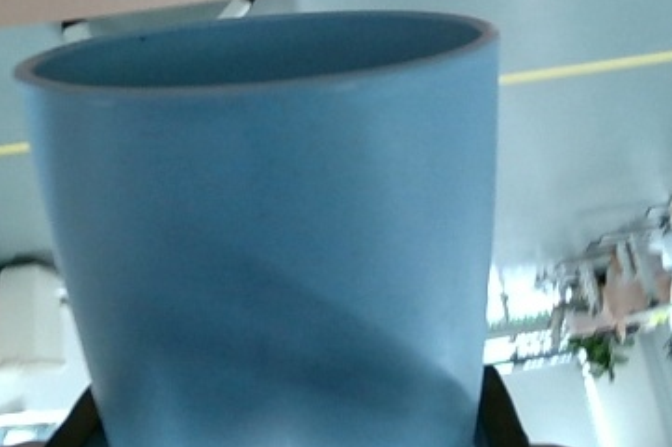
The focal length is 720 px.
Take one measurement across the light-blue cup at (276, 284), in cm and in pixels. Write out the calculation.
Actual size ≈ 6.1 cm
Opposite edges: (66, 284), (486, 284)
Size in pixels = 486 - 66 = 420 px
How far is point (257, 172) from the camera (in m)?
0.084
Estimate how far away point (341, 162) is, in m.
0.086
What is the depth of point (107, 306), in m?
0.097
